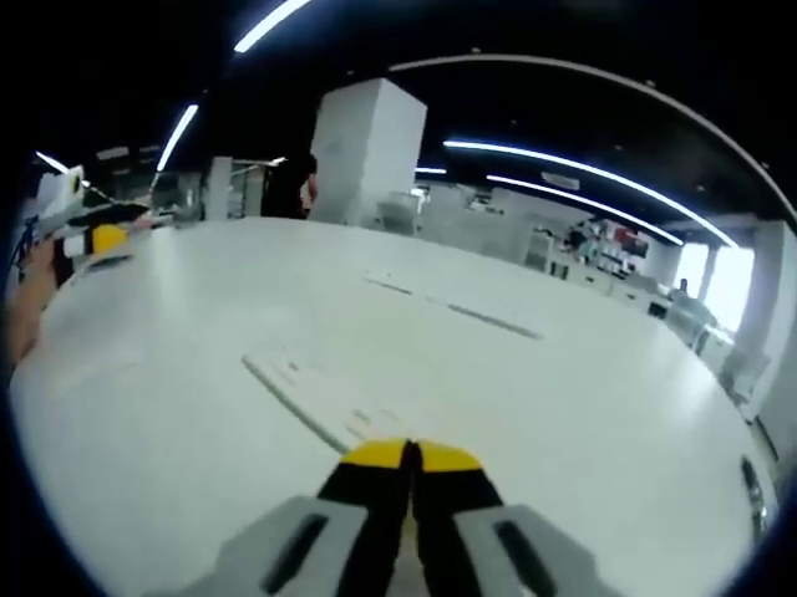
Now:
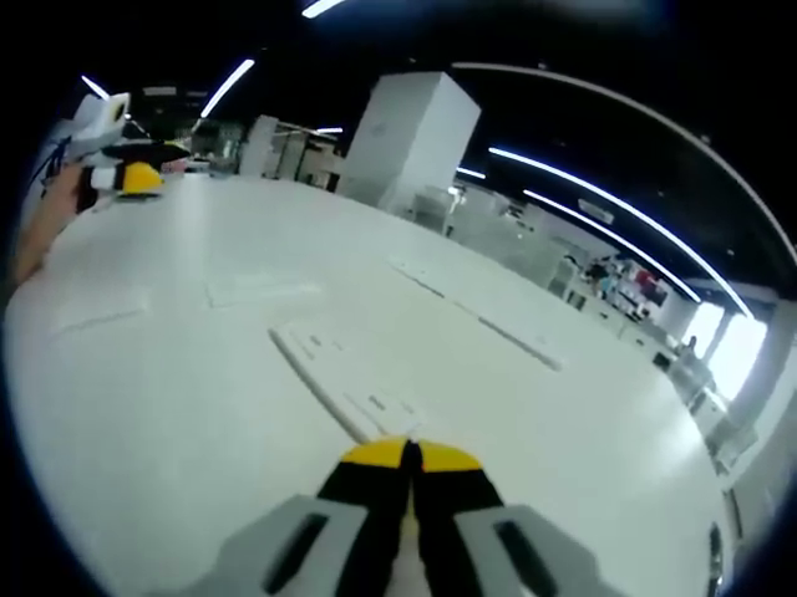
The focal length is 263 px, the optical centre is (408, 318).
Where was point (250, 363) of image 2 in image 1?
[234, 399]
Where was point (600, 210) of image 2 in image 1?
[566, 179]
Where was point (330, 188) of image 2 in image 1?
[295, 215]
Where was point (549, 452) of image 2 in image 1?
[549, 427]
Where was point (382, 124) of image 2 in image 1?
[334, 142]
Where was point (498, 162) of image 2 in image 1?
[455, 154]
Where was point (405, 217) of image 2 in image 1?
[370, 226]
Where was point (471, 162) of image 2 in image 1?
[428, 160]
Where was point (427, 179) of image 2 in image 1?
[388, 186]
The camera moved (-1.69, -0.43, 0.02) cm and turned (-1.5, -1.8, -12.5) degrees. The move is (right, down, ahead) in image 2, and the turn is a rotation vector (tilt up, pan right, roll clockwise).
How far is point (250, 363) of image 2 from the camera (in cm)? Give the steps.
In image 1: (234, 399)
Lens distortion: too large to triangulate
Estimated depth ≈ 13.3 cm
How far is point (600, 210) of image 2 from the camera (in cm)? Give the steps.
In image 1: (566, 179)
Lens distortion: too large to triangulate
Estimated depth ≈ 353.2 cm
